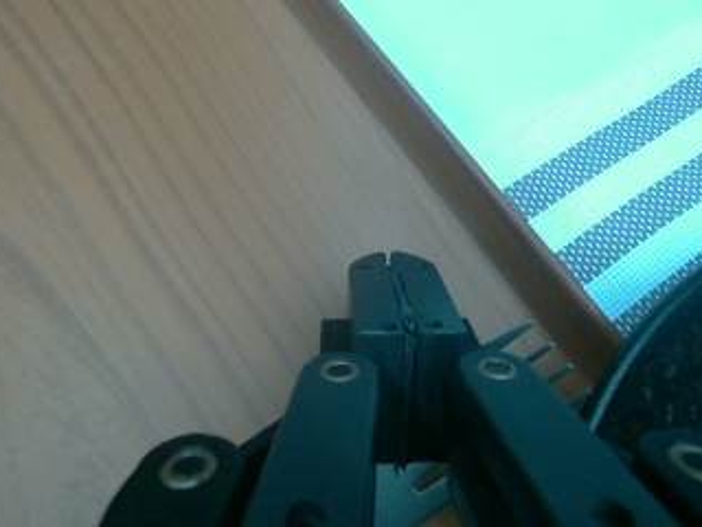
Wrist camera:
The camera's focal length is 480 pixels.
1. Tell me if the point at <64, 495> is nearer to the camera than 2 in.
no
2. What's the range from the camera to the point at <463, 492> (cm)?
Looks like 7.1 cm.
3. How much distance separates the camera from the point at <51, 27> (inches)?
Looks like 5.6 in.
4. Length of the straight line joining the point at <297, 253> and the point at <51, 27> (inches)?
approx 4.1 in
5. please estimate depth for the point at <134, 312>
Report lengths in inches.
Somewhere near 4.5 in.
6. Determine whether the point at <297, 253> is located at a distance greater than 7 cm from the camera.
yes
